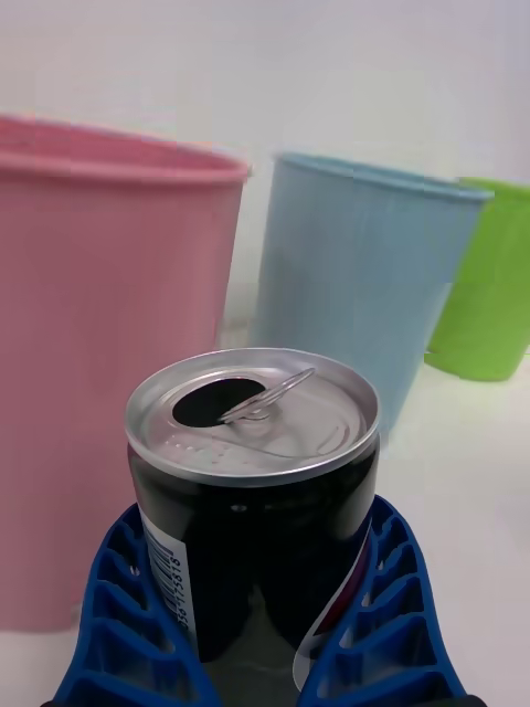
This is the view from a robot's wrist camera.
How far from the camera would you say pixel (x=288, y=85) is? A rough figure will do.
around 45 centimetres

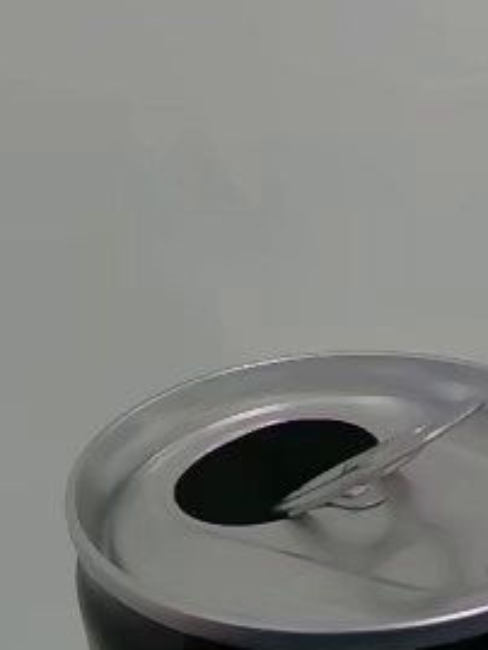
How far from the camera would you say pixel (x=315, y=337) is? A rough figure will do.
around 34 centimetres

